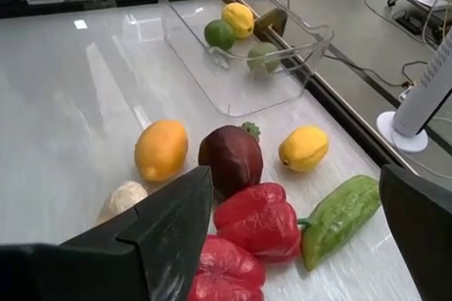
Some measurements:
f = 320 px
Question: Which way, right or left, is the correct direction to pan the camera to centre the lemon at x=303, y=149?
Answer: right

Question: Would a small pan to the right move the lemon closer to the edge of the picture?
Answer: no

